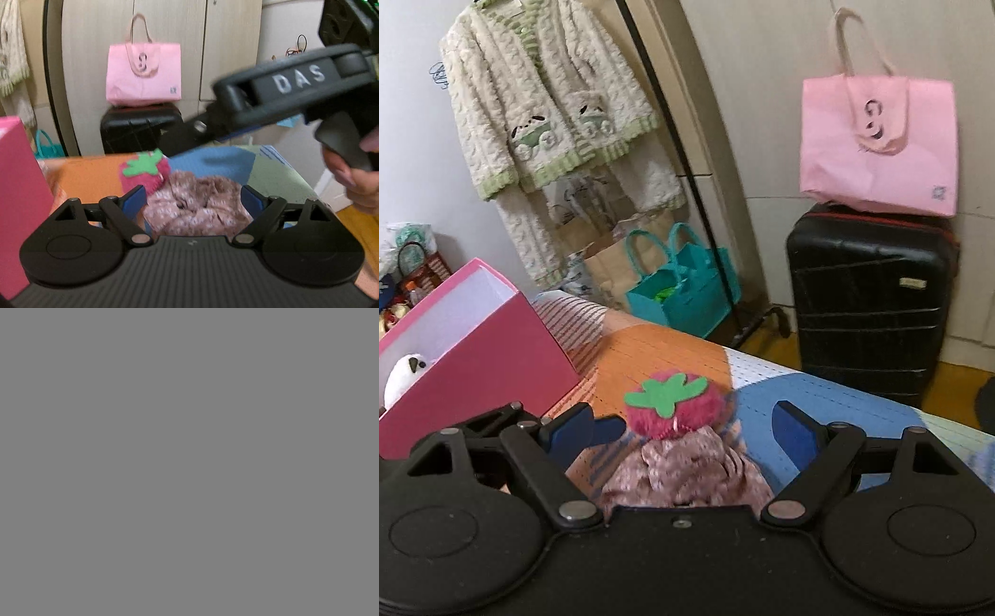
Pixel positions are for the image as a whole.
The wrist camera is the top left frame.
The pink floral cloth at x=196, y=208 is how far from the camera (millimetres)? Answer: roughly 147 millimetres
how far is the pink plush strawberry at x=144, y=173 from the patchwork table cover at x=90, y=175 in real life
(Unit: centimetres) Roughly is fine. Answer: roughly 10 centimetres
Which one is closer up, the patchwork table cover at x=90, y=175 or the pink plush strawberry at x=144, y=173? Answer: the pink plush strawberry
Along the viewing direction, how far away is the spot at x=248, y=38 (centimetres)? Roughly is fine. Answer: roughly 81 centimetres
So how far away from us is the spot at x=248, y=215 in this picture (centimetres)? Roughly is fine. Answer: roughly 15 centimetres
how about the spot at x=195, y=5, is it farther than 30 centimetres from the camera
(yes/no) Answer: yes
